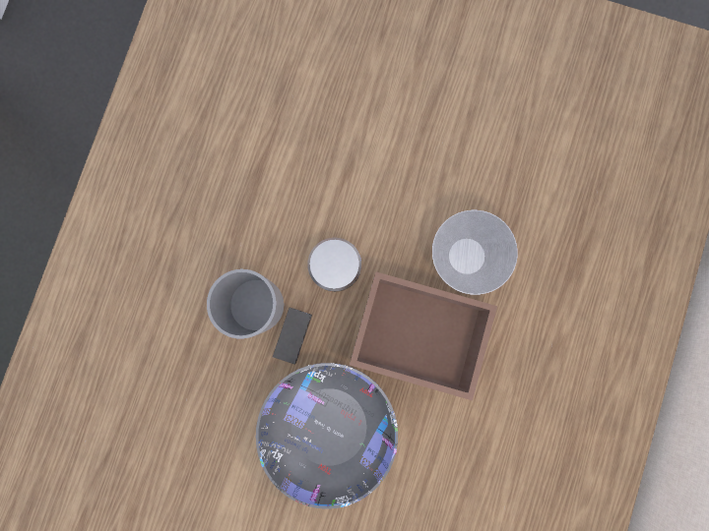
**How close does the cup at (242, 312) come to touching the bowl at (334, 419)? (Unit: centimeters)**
7.3

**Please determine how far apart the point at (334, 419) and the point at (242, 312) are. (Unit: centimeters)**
22.5

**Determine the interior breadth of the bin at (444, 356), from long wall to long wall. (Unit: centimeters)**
12.4

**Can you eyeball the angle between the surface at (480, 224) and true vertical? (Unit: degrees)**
31

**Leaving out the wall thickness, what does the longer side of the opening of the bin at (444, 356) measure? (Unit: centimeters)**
16.7

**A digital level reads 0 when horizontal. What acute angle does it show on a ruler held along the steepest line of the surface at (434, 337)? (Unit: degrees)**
0

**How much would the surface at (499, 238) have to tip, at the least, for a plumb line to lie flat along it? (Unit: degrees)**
30

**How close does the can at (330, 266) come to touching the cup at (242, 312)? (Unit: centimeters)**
5.4

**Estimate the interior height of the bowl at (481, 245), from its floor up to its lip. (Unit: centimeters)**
6.0

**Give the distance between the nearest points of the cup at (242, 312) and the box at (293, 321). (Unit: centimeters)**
0.8

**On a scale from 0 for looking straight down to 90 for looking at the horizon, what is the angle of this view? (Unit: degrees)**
5

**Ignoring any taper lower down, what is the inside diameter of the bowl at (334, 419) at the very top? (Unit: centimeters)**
20.1

